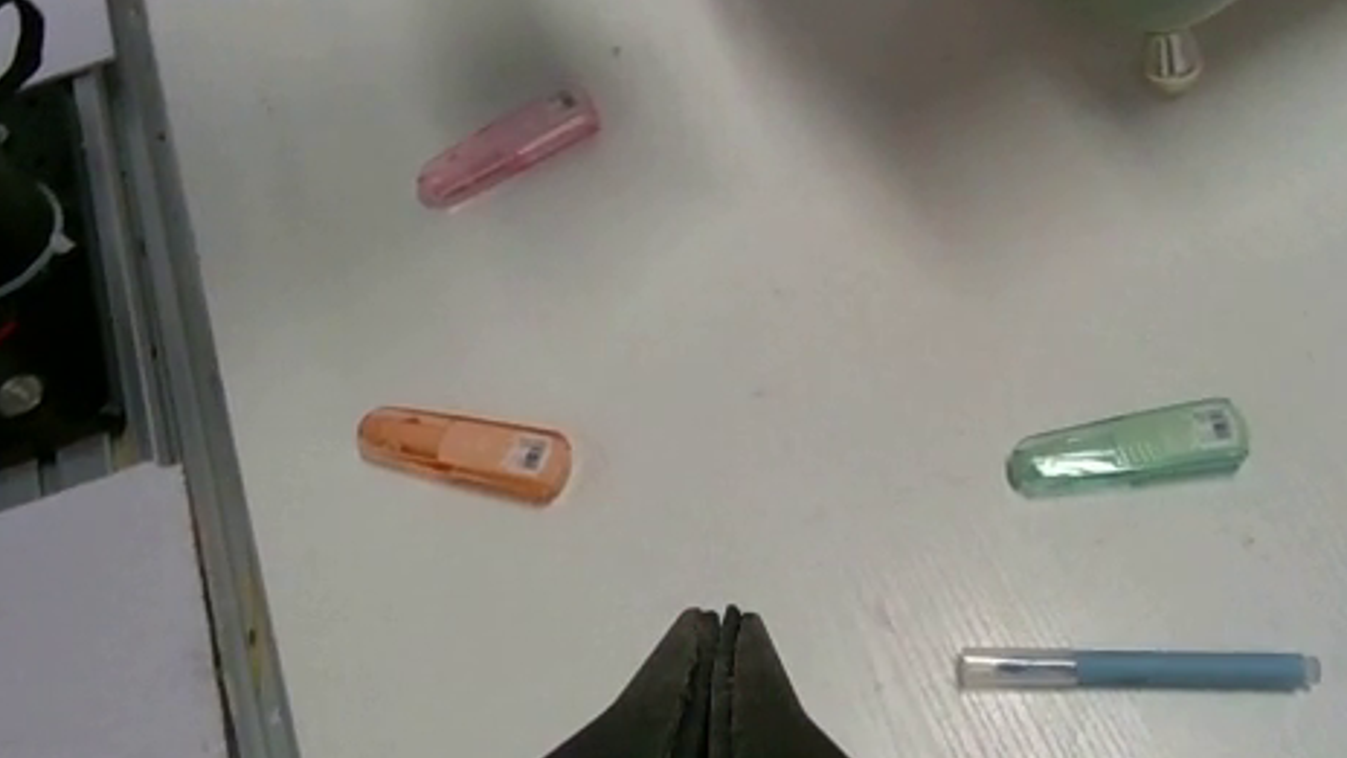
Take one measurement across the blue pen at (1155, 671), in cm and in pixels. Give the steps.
True size ≈ 12.1 cm
Edge pixels: (956, 669), (1319, 673)
Size in pixels = √((1319 - 956)² + (673 - 669)²) = 363 px
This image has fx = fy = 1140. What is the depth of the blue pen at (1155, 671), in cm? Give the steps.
Depth = focal length × true size / size in pixels = 1140 × 12.1 / 363 = 38.0 cm
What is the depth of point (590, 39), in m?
0.54
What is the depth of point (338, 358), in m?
0.47
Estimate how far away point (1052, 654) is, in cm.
38.8
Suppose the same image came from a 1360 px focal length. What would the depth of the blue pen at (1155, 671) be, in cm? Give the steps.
Depth = focal length × true size / size in pixels = 1360 × 12.1 / 363 = 45.3 cm
